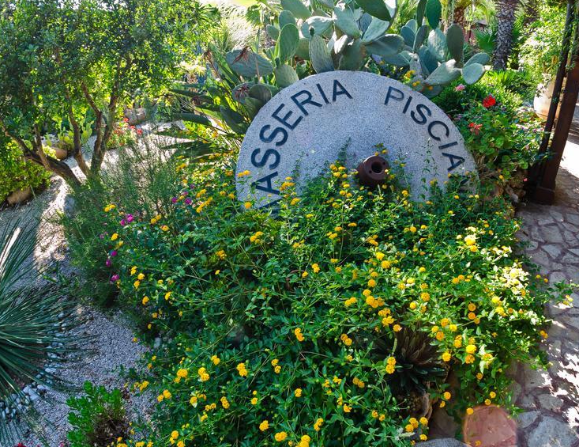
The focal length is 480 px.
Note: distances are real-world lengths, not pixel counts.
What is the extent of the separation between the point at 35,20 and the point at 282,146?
3.16m

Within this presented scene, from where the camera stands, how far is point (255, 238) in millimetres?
2811

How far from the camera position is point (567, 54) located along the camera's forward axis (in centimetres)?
489

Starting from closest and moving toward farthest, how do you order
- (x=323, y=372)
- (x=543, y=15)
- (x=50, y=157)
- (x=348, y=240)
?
1. (x=323, y=372)
2. (x=348, y=240)
3. (x=50, y=157)
4. (x=543, y=15)

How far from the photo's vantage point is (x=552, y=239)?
178 inches

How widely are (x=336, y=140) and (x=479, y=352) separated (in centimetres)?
213

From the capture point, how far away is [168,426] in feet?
7.73

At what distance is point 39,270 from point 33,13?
8.69 ft

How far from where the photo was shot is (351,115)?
12.7ft

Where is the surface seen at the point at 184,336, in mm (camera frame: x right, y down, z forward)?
(-585, 627, 2738)

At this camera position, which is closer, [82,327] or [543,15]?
[82,327]

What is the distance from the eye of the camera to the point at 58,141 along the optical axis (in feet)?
28.8

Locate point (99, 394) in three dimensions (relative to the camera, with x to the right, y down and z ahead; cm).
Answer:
(-115, 103, 298)

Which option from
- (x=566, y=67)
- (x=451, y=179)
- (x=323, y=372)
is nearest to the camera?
(x=323, y=372)

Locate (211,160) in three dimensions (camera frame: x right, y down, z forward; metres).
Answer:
(-0.81, -0.65, 5.00)

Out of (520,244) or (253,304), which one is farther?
(520,244)

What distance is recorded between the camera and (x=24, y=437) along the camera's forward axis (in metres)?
3.18

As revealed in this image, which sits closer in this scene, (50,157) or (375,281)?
(375,281)

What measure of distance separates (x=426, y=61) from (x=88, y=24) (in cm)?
360

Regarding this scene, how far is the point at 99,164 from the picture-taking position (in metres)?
6.25

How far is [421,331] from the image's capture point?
8.65 ft

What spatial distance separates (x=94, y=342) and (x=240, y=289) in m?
1.89

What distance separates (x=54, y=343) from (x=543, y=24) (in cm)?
928
